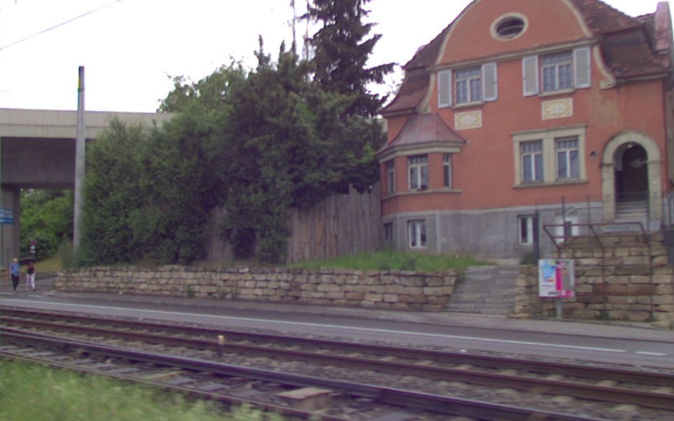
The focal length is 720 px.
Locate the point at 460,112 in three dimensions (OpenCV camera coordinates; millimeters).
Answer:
(4997, -3848, 29689)

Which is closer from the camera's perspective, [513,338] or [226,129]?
[513,338]

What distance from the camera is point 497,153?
28907mm

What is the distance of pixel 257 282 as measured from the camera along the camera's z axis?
2729 cm

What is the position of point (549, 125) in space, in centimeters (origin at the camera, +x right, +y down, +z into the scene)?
(806, -311, 2801)

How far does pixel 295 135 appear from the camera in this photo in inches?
1087

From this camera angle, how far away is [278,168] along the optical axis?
28.1 metres

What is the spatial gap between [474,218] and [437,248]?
6.07ft

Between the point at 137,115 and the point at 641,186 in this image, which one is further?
the point at 137,115

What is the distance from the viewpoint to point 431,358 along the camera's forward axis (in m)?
10.7

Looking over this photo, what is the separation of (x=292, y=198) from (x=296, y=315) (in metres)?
6.35

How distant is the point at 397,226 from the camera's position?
29757 mm

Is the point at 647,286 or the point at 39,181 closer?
the point at 647,286

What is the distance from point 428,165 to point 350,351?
18724mm

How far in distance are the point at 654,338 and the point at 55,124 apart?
3666cm

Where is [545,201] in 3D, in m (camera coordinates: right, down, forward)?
(7.88, -0.33, 27.88)

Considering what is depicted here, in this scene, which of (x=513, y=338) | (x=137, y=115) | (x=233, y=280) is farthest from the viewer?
(x=137, y=115)

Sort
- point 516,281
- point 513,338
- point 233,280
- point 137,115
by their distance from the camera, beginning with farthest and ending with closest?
point 137,115
point 233,280
point 516,281
point 513,338

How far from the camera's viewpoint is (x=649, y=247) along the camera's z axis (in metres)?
22.1

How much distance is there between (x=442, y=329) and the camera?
17.7 meters

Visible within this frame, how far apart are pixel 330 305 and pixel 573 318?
7913 mm

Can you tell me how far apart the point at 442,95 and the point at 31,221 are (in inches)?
2401

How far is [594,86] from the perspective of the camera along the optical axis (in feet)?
89.9
